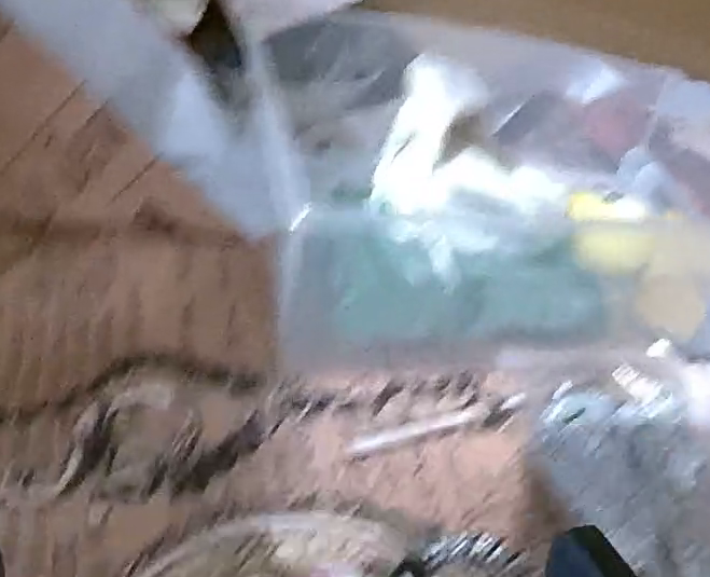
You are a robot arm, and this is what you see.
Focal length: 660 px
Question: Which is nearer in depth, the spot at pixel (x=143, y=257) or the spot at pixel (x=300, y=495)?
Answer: The spot at pixel (x=300, y=495)

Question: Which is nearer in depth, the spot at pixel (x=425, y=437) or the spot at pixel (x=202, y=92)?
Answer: The spot at pixel (x=425, y=437)

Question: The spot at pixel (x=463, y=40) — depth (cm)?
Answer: 31.3 centimeters

